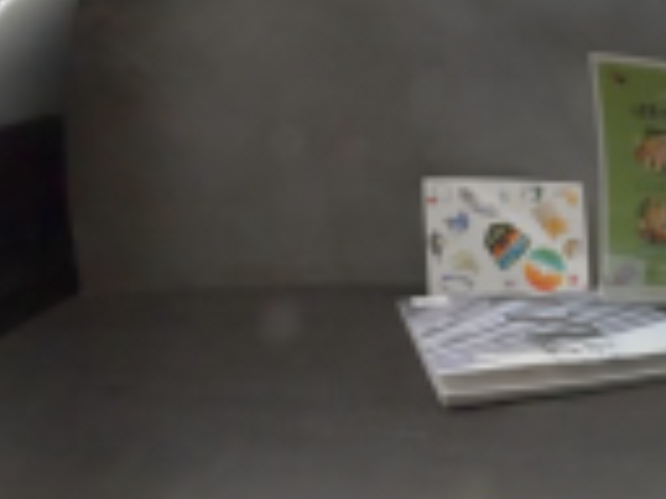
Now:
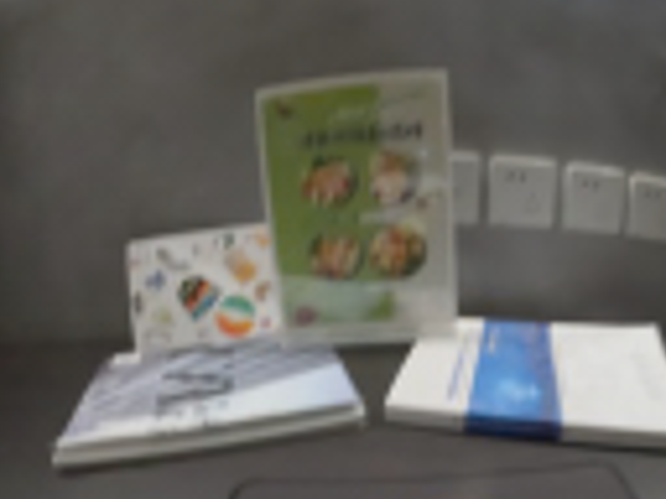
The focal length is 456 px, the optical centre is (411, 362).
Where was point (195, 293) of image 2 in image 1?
[502, 241]
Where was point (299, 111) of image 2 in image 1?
[633, 82]
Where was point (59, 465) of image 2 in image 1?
[448, 398]
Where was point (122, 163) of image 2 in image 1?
[404, 98]
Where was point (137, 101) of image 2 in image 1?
[424, 38]
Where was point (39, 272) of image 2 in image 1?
[265, 207]
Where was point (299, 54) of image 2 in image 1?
[600, 32]
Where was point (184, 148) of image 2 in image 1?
[485, 94]
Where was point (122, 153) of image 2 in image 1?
[404, 87]
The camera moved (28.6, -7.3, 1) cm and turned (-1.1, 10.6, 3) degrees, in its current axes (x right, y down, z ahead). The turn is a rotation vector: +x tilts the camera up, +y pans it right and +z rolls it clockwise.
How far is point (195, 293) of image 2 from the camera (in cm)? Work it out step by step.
Same point in image 1: (502, 241)
Lens distortion: too large to triangulate
Estimated depth ≈ 54.2 cm
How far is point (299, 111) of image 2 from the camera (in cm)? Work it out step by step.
Same point in image 1: (633, 82)
Lens distortion: too large to triangulate
Estimated depth ≈ 43.4 cm
